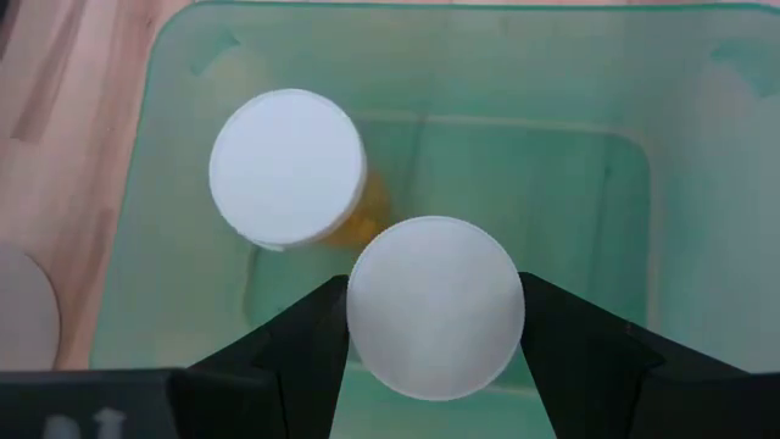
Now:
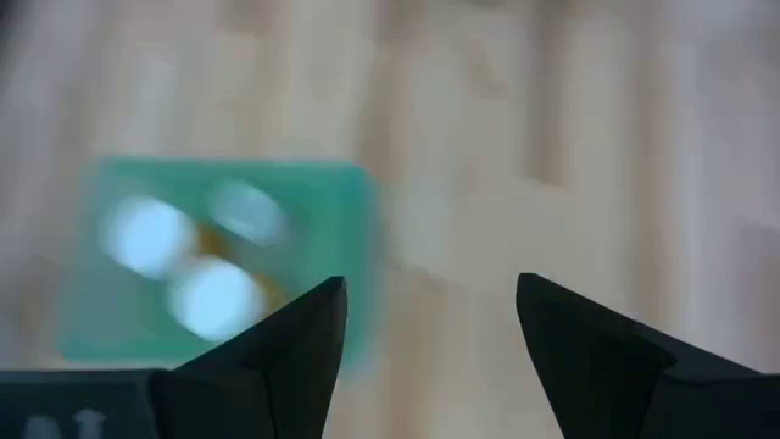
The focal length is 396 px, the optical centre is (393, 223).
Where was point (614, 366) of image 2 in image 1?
on the gripper
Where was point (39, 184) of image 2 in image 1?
[101, 84]
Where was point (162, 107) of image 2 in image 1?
out of view
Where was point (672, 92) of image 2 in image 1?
out of view
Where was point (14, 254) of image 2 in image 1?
[66, 191]
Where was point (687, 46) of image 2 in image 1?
out of view
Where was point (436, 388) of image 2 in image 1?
out of view
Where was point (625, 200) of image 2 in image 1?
out of view
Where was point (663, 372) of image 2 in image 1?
on the gripper
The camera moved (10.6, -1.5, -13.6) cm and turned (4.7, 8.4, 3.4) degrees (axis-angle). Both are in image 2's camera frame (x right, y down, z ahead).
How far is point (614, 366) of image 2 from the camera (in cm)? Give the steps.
In image 1: it moves with the camera, so can't triangulate
Depth by eye ~ 6.5 cm
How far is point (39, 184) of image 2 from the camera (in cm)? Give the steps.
In image 1: (101, 84)
Lens distortion: small
With the camera's turn undone = (101, 84) rotated by (-4.7, -8.4, -3.4) degrees = (1, 125)
Parallax in y = 125 - 184 = -59 px
Pixels from centre = 125 - 223 = -98 px
Depth = (focal length * move down - pixels from centre * move ahead) / parallax = (396 * (-1.5) - (-98) * (-13.6)) / (-59) = (-594 - 1332.8) / (-59) = -1926.8 / (-59) = 32.7 cm
